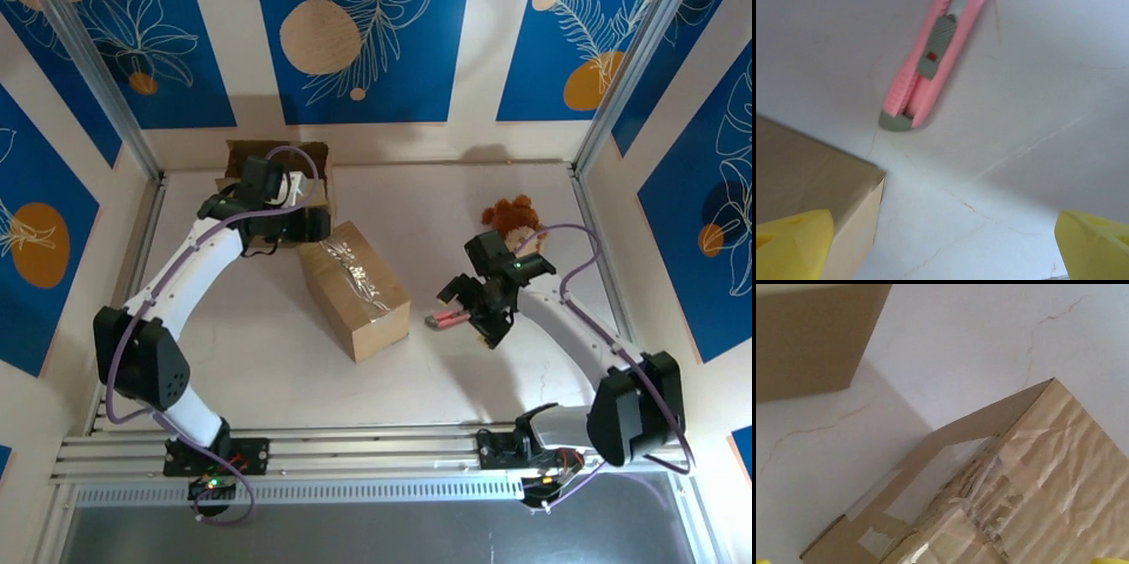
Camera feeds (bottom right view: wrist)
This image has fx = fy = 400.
The range from the camera to the express box at (1035, 535) is 5.7 in.
Comparing point (840, 484) with point (964, 495), the object at greater depth is point (840, 484).
Straight-line distance, point (840, 484) to the express box at (1035, 535): 6.7 in.
Of point (862, 485) and point (938, 484), the camera is closer to point (938, 484).
